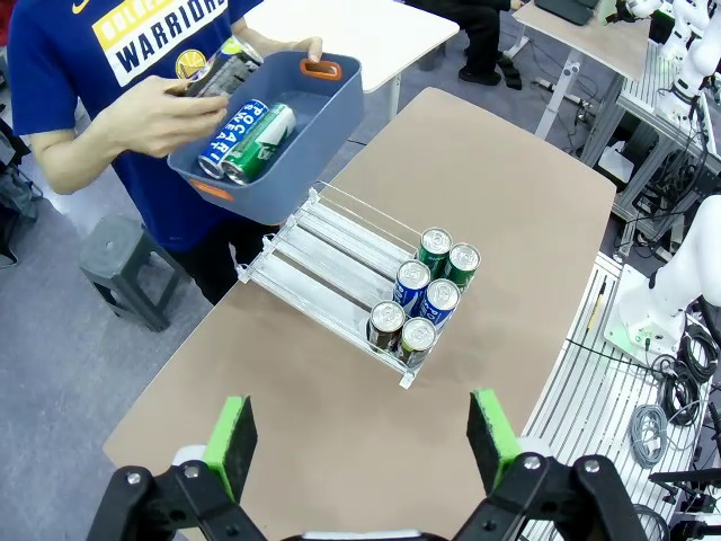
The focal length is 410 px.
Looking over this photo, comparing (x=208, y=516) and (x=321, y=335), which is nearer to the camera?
(x=208, y=516)

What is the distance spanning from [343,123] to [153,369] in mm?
1430

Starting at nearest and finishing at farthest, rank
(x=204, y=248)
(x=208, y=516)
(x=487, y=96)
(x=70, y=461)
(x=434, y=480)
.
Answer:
(x=208, y=516) < (x=434, y=480) < (x=204, y=248) < (x=70, y=461) < (x=487, y=96)

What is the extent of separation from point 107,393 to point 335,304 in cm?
136.4

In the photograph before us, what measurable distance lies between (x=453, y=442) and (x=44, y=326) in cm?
199.0

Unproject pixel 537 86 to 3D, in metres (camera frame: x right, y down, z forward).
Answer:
(1.276, -1.362, 2.552)

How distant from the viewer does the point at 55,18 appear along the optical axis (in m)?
0.351

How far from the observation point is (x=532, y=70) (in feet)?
8.706

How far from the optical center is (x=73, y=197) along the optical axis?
1.964 meters

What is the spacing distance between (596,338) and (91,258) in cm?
167.6

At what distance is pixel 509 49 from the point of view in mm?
2723

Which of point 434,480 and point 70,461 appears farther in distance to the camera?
point 70,461

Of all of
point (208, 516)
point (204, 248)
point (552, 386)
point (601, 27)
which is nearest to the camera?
point (208, 516)

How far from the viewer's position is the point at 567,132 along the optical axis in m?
2.345

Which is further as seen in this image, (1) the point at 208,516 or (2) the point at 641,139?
(2) the point at 641,139

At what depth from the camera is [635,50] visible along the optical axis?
1.373 m

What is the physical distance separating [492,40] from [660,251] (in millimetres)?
1619

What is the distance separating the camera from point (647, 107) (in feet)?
4.465

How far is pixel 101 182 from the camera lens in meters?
2.021

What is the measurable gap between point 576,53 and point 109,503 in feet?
6.196

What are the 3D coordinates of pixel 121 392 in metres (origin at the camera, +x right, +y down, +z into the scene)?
(-1.036, 0.512, 1.477)

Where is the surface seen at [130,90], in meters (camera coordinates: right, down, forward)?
(-0.291, -0.228, 0.414)

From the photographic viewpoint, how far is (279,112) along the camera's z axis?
56.9 centimetres
